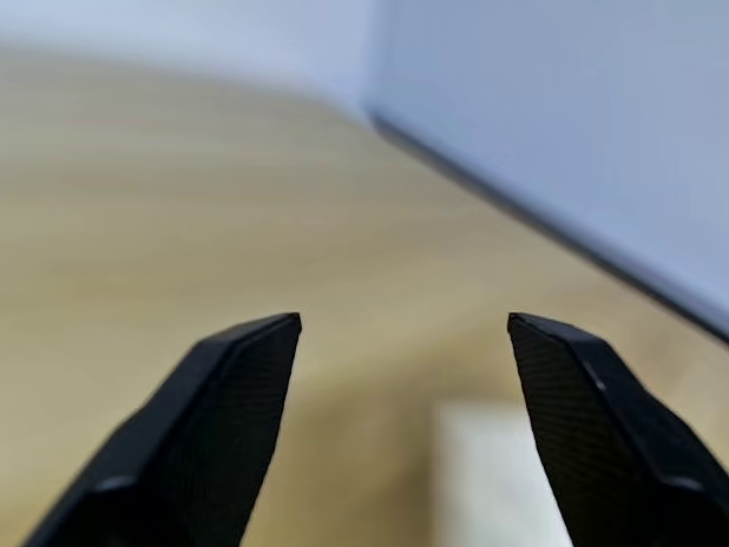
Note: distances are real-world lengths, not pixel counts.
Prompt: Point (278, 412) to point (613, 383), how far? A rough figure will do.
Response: 7 centimeters

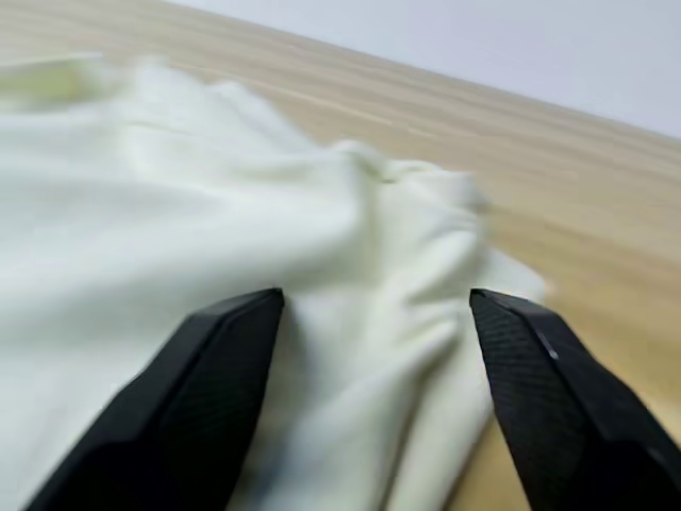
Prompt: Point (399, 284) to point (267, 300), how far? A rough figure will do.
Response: 5 centimeters

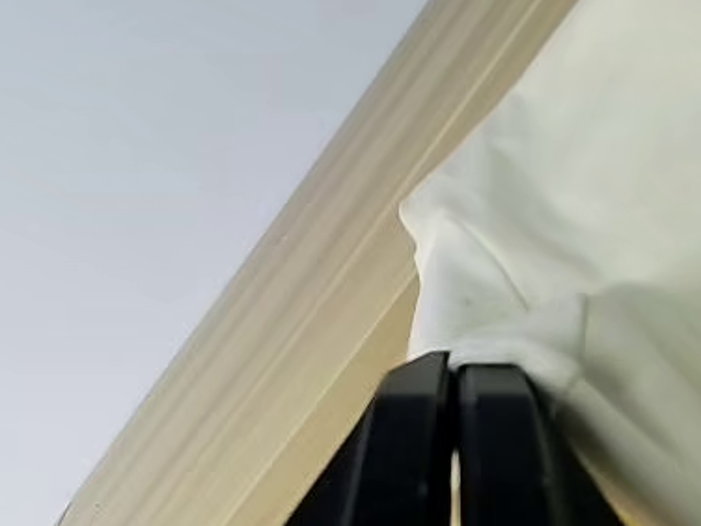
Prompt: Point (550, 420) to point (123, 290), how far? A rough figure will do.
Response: 70 centimeters

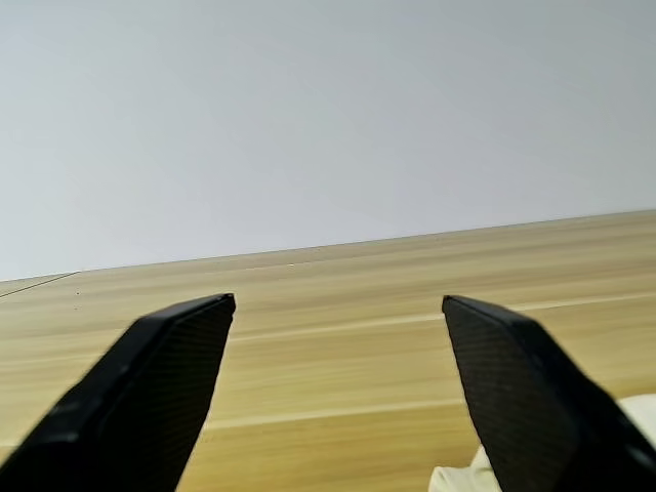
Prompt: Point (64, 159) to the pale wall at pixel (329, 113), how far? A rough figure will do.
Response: 48 centimeters

